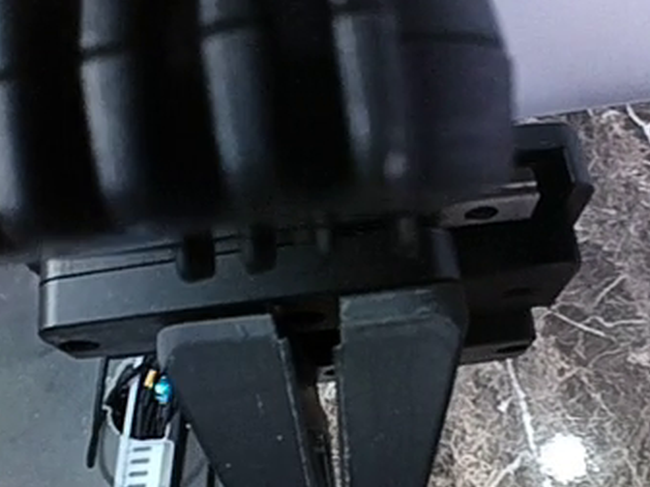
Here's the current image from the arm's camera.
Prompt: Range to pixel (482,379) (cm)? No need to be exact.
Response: 46 cm

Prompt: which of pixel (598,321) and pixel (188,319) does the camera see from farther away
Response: Pixel (598,321)

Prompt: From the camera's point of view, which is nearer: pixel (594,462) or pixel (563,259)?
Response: Pixel (563,259)

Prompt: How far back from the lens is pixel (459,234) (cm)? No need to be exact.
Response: 12 cm

